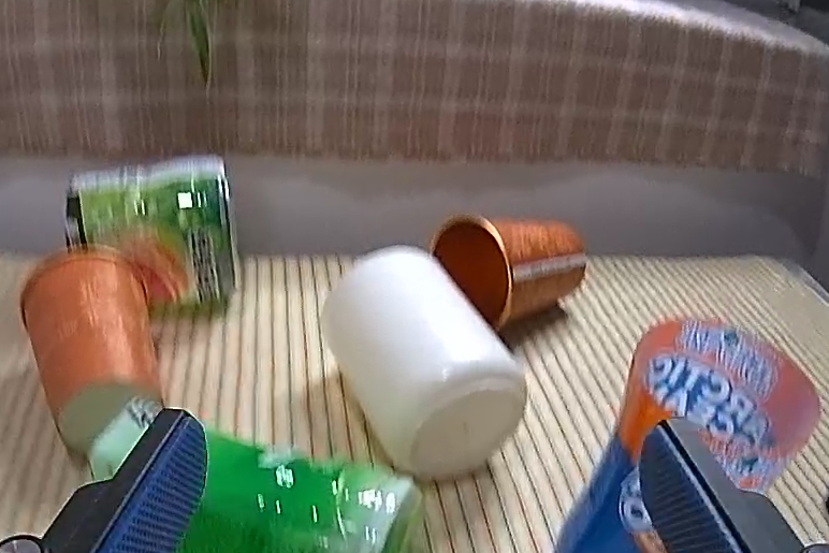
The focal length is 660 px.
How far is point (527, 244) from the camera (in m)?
0.384
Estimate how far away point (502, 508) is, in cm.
28.2
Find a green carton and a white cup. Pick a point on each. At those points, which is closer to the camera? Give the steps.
Green carton: at (160, 229), depth: about 33.9 cm
White cup: at (425, 368), depth: about 26.8 cm
Depths: 26.8 < 33.9
Closer: white cup
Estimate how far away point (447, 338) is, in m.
0.279
